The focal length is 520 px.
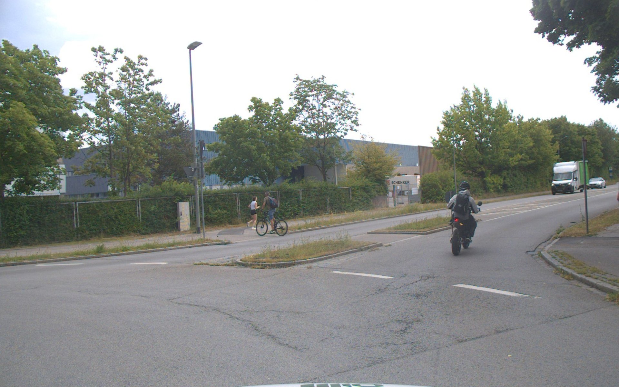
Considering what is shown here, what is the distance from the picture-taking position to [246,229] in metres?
25.4

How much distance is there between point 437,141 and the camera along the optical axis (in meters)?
56.1

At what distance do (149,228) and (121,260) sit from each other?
34.5 ft

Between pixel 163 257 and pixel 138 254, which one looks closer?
pixel 163 257

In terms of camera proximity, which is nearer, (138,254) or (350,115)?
(138,254)

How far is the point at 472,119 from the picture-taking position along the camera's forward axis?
53372 millimetres

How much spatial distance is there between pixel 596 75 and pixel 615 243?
36.0 ft

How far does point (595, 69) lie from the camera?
21.7 meters

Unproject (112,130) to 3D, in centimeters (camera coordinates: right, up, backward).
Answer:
(-1009, 286, -2599)

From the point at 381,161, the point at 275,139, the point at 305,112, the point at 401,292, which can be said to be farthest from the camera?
the point at 381,161

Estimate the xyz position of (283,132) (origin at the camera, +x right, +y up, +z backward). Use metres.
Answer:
(-1.97, 3.52, -32.98)

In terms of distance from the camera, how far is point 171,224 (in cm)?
2720

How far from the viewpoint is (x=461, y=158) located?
201 feet

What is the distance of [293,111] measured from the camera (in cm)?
3319

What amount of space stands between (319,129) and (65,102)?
1612 cm

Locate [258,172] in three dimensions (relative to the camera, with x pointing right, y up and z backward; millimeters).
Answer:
(-3618, 1101, -33459)

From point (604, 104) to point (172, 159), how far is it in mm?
35330

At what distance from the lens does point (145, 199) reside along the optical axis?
1039 inches

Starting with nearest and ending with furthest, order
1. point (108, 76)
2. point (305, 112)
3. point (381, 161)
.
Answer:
1. point (108, 76)
2. point (305, 112)
3. point (381, 161)

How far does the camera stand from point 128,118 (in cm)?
2777

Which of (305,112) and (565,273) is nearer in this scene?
(565,273)

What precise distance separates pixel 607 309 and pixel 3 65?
22660 millimetres

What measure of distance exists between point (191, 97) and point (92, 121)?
4956 millimetres
